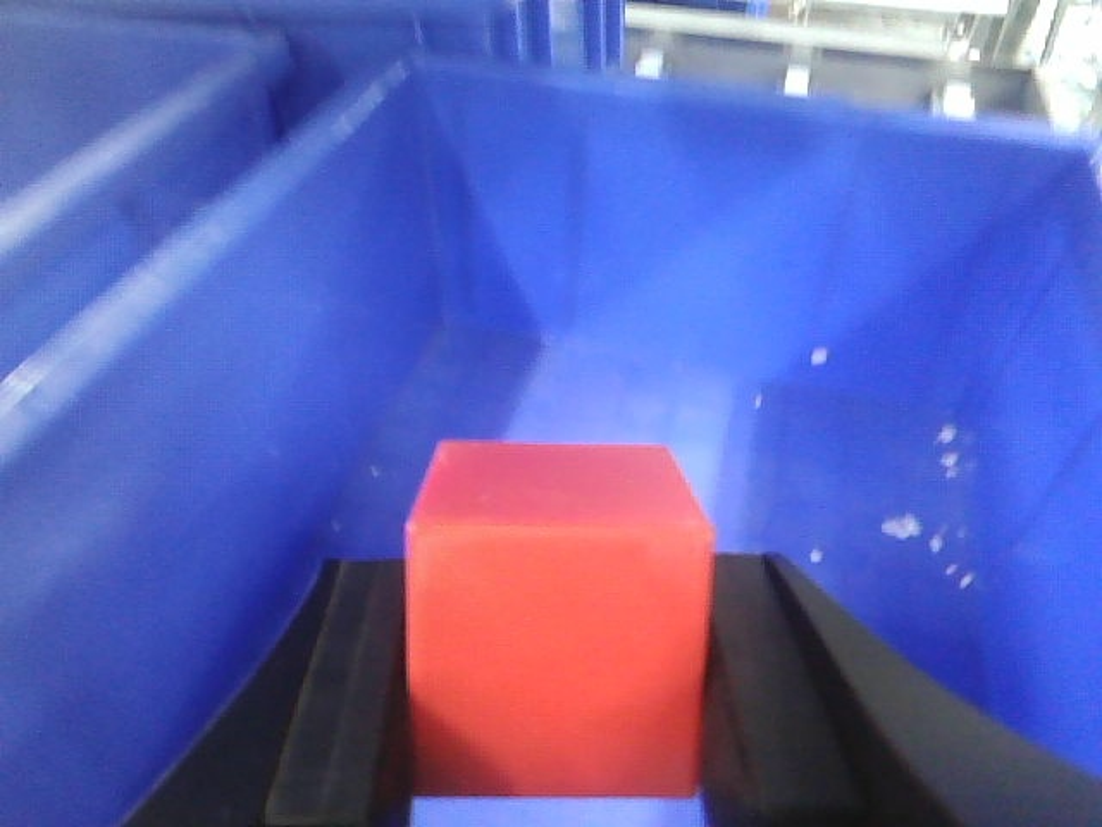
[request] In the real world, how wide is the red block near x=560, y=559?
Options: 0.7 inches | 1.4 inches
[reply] 1.4 inches
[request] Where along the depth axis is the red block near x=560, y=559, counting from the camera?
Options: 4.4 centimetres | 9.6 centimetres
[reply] 9.6 centimetres
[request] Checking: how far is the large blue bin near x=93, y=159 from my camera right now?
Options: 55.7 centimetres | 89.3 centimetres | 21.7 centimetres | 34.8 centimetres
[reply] 34.8 centimetres
